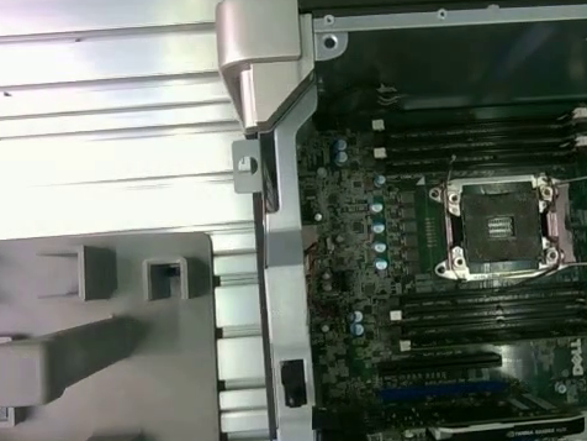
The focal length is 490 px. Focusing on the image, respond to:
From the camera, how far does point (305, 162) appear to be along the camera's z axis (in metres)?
0.363

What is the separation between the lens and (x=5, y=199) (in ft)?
1.251

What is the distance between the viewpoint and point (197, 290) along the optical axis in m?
0.367

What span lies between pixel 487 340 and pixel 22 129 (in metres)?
0.388

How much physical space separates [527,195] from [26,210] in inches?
14.91

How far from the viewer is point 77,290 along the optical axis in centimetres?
36.8

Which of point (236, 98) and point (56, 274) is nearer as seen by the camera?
point (236, 98)

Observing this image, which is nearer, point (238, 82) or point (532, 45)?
point (238, 82)

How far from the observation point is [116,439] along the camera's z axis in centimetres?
35.1

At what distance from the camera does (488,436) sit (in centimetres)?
27.6

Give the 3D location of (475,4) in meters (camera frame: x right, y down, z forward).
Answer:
(0.080, -0.095, 0.216)

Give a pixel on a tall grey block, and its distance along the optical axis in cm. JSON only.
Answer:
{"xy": [41, 369], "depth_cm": 22.7}

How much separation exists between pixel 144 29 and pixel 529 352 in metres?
0.384

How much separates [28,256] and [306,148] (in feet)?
0.734

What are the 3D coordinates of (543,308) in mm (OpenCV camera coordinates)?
(183, 64, 347)

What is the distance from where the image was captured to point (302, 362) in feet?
0.664

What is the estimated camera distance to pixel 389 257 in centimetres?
35.5

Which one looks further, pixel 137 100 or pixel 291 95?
pixel 137 100
